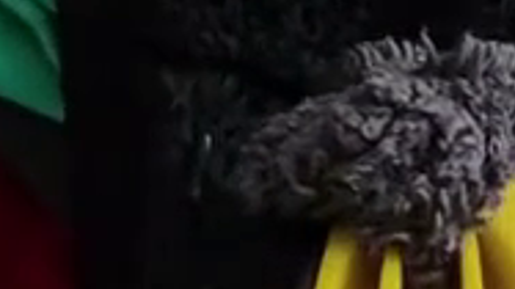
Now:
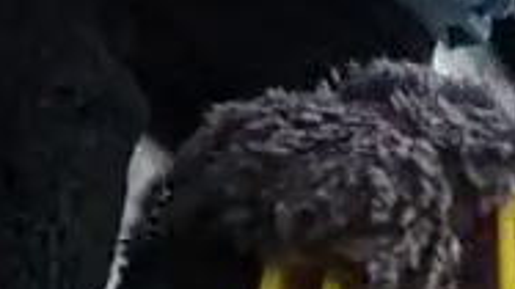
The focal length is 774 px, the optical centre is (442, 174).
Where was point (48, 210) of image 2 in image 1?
out of view
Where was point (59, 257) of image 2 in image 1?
out of view
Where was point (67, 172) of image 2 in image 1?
out of view
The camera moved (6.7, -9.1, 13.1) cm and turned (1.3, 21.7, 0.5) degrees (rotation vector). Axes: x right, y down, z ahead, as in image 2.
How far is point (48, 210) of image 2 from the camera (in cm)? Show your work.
Same point in image 1: out of view, so can't triangulate
Depth ≈ 20.1 cm
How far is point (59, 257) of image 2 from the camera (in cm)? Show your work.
Same point in image 1: out of view, so can't triangulate
Depth ≈ 20.5 cm
